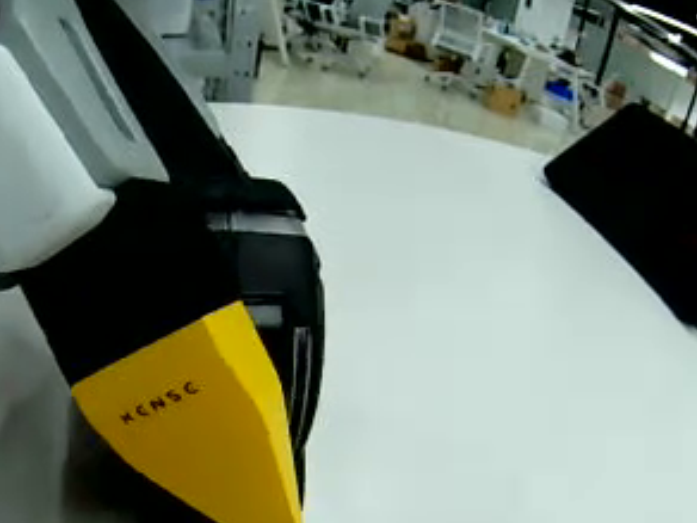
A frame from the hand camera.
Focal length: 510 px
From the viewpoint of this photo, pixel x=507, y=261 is 325 mm away.
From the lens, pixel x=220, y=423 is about 76 mm away.
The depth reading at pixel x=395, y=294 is 259 mm.
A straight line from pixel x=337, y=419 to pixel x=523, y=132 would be 3815 mm long.
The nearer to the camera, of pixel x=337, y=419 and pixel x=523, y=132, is pixel x=337, y=419.
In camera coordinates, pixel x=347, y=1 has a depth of 4254 mm.
